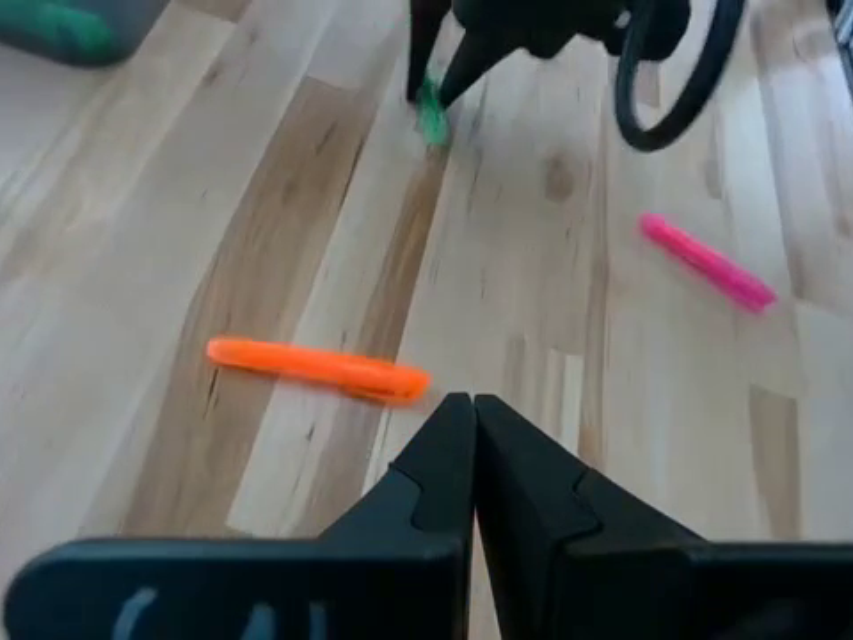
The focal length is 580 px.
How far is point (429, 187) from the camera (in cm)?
29.9
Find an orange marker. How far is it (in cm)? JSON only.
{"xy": [381, 381], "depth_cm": 23.5}
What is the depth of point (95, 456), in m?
0.199
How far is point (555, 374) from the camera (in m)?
0.269
